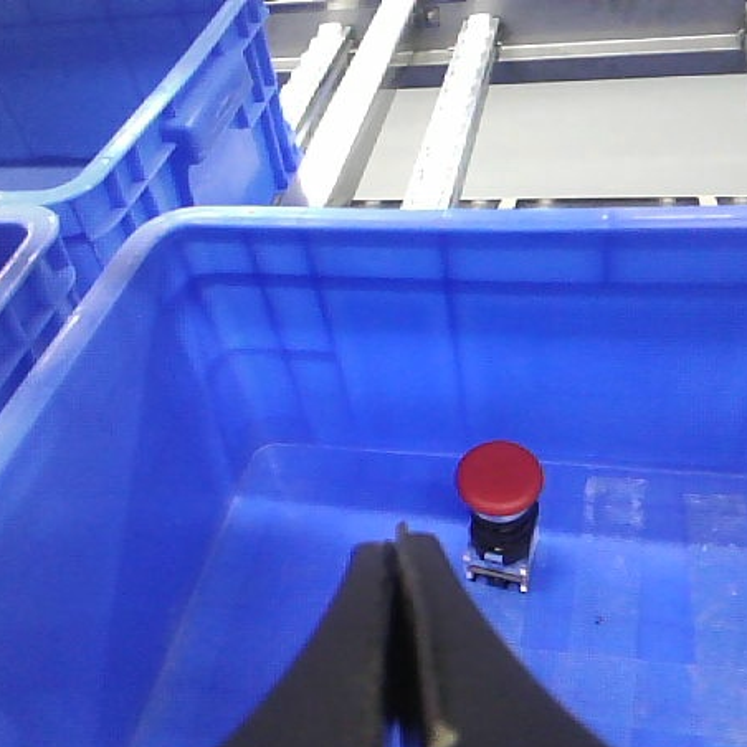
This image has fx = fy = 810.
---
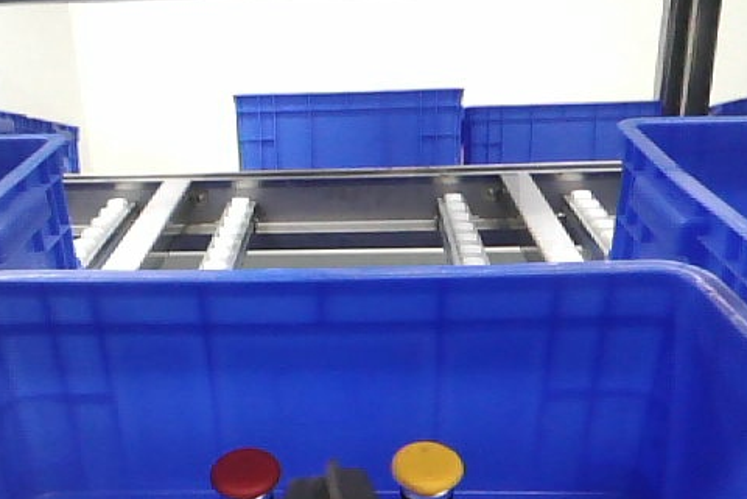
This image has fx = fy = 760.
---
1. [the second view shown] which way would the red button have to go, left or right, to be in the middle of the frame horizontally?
right
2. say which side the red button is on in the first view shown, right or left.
right
